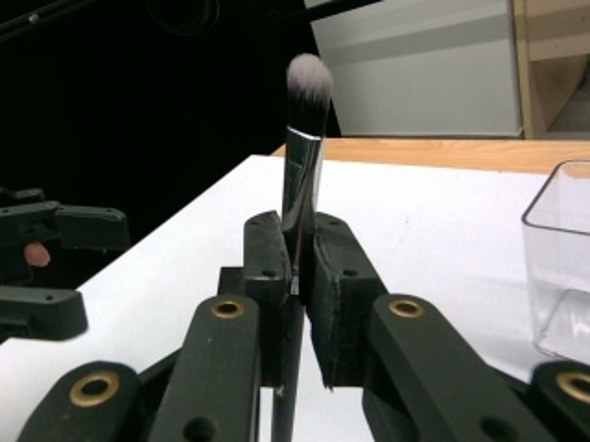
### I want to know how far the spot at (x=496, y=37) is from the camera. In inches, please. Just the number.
52.4

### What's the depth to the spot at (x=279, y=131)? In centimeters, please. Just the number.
172.8

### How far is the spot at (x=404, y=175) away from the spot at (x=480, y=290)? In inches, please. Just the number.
7.7

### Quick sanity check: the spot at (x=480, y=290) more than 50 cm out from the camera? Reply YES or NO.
NO

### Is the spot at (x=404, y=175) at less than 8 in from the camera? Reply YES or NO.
NO

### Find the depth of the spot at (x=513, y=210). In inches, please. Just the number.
14.5

